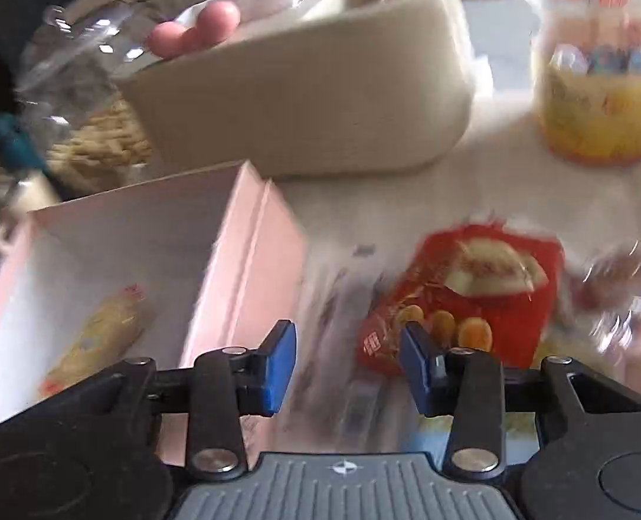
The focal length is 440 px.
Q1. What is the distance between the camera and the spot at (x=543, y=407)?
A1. 7.8cm, roughly.

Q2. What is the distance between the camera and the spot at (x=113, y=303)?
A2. 23.3cm, roughly.

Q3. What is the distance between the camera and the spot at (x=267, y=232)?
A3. 19.7cm, roughly.

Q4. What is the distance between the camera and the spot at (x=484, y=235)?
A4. 18.1cm, roughly.

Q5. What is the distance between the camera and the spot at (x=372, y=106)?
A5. 21.7cm, roughly.

